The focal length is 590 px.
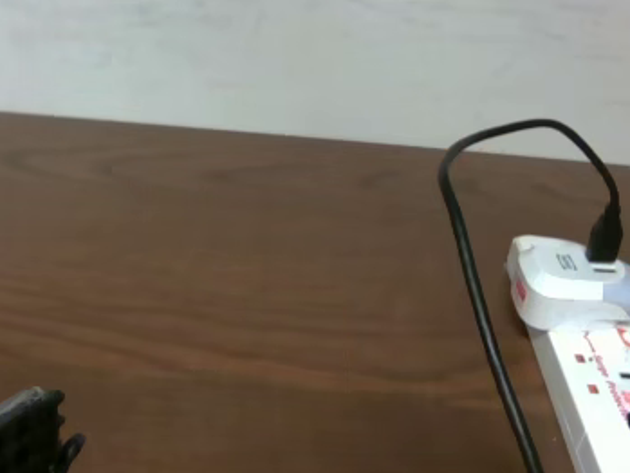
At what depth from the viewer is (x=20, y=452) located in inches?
3.58

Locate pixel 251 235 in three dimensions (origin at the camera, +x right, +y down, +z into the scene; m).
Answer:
(-0.048, -0.001, 0.450)

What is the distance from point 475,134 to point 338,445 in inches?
16.04

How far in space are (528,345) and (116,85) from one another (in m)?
0.473

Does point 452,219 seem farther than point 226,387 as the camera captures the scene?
Yes

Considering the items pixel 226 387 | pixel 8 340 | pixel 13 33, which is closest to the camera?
pixel 226 387

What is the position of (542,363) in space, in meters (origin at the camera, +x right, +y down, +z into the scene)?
(0.133, 0.074, 0.338)

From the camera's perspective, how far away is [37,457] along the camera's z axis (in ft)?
0.311

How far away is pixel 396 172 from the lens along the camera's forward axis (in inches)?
21.74

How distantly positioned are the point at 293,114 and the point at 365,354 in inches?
13.25

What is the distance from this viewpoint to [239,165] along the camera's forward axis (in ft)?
1.820

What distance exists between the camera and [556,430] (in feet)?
0.990

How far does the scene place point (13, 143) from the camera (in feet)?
1.871

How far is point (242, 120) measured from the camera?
0.620 meters

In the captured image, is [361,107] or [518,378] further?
[361,107]

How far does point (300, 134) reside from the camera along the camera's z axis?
62.5cm

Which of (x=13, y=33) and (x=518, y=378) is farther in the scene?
(x=13, y=33)

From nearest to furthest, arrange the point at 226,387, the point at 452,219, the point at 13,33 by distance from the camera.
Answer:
the point at 226,387, the point at 452,219, the point at 13,33

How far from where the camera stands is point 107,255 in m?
0.422

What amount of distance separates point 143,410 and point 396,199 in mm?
286

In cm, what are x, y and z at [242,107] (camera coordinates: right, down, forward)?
(-7.4, -13.5, 61.2)

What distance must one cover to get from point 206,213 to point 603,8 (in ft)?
1.353

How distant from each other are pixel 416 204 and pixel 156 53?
30.1 centimetres
